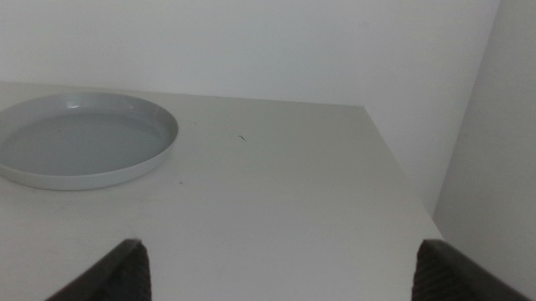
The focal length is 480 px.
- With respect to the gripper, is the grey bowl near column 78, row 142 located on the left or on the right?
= left
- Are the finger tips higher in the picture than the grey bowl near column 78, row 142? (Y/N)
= N
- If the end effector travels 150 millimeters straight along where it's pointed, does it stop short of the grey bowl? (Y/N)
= Y
